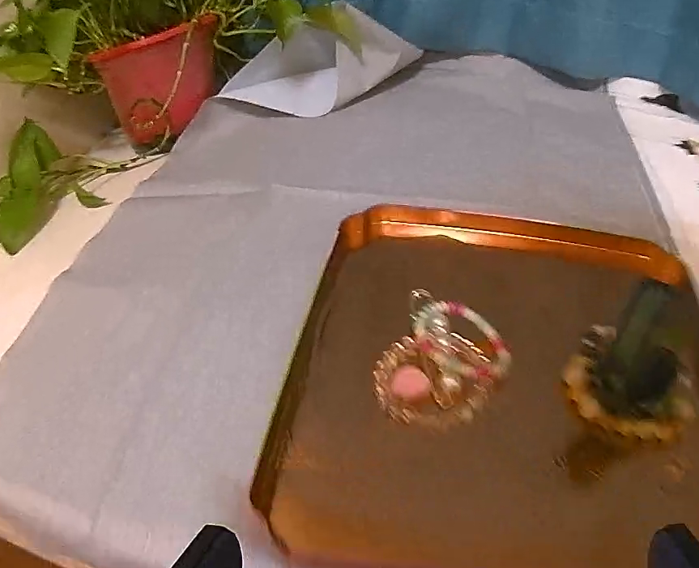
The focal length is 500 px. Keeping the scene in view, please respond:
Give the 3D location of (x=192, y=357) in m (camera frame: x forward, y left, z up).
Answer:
(0.296, 0.098, -0.041)

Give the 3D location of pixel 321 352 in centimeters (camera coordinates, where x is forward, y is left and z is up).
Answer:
(28.6, 1.7, -3.9)

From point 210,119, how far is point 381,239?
1.008 ft

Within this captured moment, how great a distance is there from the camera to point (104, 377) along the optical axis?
29.3 cm

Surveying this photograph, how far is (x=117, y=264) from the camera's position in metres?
0.386

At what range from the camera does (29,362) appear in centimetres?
31.6

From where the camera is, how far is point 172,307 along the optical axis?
33.3 cm

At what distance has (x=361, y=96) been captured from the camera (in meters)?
0.598

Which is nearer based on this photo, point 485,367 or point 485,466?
point 485,466

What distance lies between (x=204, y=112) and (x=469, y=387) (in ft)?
1.472

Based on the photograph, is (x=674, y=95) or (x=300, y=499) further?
(x=674, y=95)

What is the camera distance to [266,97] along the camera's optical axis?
0.552m

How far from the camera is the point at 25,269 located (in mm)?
417

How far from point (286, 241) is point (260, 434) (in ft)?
0.543

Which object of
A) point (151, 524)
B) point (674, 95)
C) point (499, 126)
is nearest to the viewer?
point (151, 524)

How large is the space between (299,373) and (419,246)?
0.138 m

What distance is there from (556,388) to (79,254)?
0.405 meters

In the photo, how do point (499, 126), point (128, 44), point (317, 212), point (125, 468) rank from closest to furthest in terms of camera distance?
point (125, 468) → point (317, 212) → point (128, 44) → point (499, 126)

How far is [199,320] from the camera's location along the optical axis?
319 millimetres

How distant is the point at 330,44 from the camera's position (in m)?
0.548

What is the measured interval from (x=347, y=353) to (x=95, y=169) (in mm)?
441

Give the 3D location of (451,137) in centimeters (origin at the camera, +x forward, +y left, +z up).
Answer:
(48.9, -9.8, 15.2)
